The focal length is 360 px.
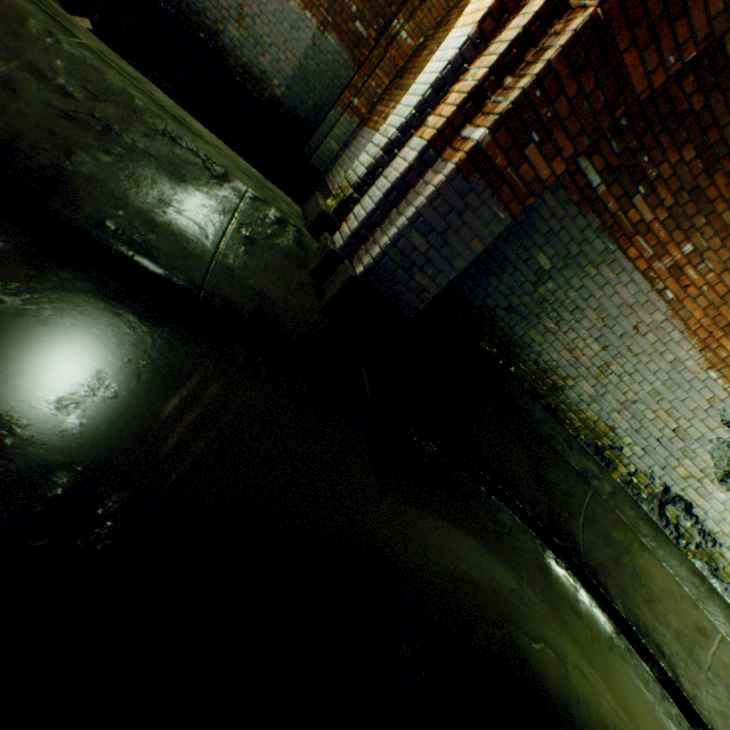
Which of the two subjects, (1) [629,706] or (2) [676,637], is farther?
(2) [676,637]

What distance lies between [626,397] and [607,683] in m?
2.93

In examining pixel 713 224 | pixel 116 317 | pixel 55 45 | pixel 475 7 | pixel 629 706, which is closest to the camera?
pixel 116 317

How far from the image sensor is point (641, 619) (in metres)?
3.35

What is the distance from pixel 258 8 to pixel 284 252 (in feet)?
19.1

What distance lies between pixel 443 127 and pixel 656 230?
8.37ft

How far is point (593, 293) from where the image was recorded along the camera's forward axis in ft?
12.9

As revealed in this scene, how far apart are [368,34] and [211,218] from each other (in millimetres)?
6145

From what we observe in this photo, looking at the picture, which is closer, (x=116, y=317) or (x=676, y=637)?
(x=116, y=317)

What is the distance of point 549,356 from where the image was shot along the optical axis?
4.27 metres

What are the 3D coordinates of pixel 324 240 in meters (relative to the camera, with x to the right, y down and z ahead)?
(-0.34, -1.05, 3.05)

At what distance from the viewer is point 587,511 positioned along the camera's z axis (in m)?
4.12

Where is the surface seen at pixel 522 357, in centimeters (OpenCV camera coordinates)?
(186, -9, 429)

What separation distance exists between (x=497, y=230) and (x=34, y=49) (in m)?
3.05

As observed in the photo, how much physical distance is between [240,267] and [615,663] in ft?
12.9

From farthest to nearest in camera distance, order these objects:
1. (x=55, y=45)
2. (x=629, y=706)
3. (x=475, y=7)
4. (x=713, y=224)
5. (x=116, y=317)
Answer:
(x=713, y=224), (x=475, y=7), (x=629, y=706), (x=55, y=45), (x=116, y=317)

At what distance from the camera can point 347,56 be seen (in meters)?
6.42

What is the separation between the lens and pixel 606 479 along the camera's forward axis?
4395 mm

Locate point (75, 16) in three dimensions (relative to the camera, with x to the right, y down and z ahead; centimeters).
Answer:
(-362, -436, 457)

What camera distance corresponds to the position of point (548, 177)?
2660mm

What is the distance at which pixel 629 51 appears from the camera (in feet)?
7.38

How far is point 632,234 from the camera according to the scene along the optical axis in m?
3.63

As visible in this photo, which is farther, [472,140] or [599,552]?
[599,552]
